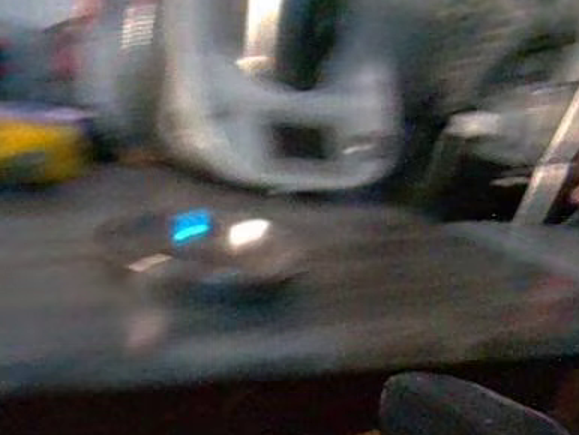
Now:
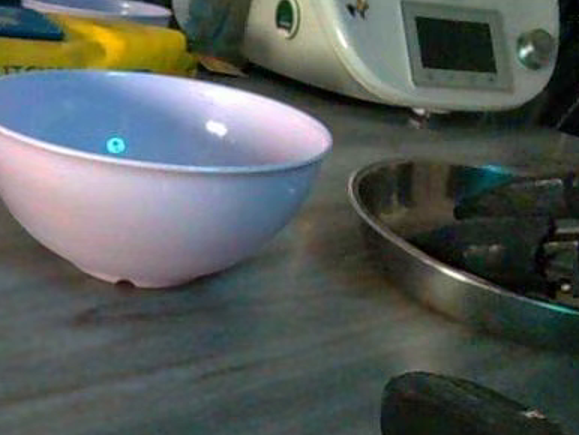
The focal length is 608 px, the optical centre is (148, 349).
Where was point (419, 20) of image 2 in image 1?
[276, 128]
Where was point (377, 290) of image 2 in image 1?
[108, 280]
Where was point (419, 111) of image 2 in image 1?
[276, 190]
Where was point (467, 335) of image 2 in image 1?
[144, 302]
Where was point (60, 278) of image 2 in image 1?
out of view
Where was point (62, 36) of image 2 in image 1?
out of view
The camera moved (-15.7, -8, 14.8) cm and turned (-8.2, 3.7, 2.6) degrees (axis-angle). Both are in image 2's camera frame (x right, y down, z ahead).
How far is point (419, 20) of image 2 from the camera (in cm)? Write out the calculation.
Same point in image 1: (276, 128)
Lens distortion: too large to triangulate
Depth ≈ 54.9 cm
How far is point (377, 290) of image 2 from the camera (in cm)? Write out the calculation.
Same point in image 1: (108, 280)
Lens distortion: small
With the camera's turn undone = (108, 280) rotated by (8.2, -3.7, -2.6) degrees = (61, 192)
Shift in x = 61 − 377 = -316 px
Pixels from centre = 61 − 148 = -87 px
Depth = (focal length × move right − pixels from centre × move ahead) / shift = (608 × (-15.7) − (-87) × 14.8) / (-316) = (-9545.6 − (-1287.6)) / (-316) = -8258 / (-316) = 26.1 cm
